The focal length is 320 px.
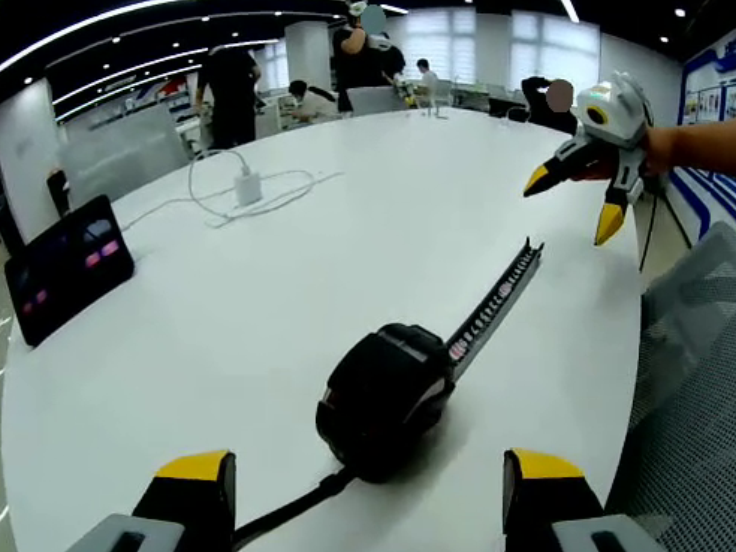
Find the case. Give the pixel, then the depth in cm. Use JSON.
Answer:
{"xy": [383, 397], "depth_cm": 13.6}

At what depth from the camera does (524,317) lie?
0.284 metres

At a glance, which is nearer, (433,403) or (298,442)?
(433,403)

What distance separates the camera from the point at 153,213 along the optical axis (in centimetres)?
58.8

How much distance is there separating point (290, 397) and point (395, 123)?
1.252 metres

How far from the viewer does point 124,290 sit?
0.356 m

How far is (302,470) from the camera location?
178mm

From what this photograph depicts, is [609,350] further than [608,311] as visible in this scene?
No

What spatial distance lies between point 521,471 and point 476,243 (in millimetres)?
351

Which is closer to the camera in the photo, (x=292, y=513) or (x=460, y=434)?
(x=292, y=513)

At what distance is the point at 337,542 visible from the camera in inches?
5.36

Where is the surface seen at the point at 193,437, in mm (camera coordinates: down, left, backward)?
(120, 137, -194)

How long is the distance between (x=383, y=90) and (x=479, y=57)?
4.464 m

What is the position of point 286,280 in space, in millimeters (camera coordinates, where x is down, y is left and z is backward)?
(4, 91, -348)

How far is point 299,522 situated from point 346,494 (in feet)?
0.117

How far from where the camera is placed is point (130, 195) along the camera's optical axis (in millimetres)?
773

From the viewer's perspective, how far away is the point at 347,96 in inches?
58.05

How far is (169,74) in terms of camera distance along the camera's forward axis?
4462 millimetres
